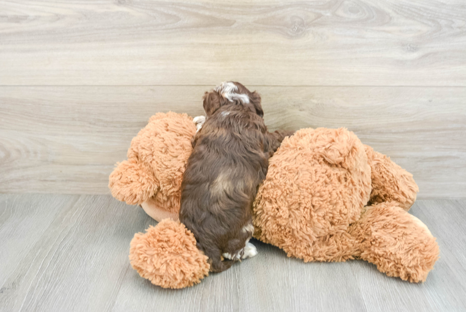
Okay, and how long is the tan teddy bear @ (287, 203)? Tell me briefly. Estimated 45.1cm.
Give me the range from the camera to the brown puppy @ (226, 173). Tell me briefly. Around 63.5cm.
How far does the brown puppy @ (226, 173) extend at its longest? Tell me briefly. Around 26.0cm, longest side.
Before the grasp: does the brown puppy @ (226, 173) fit within a 7cm grip aperture? Yes or no? No.
depth from camera for the tan teddy bear @ (287, 203)
Tell me briefly. Around 65.9cm.
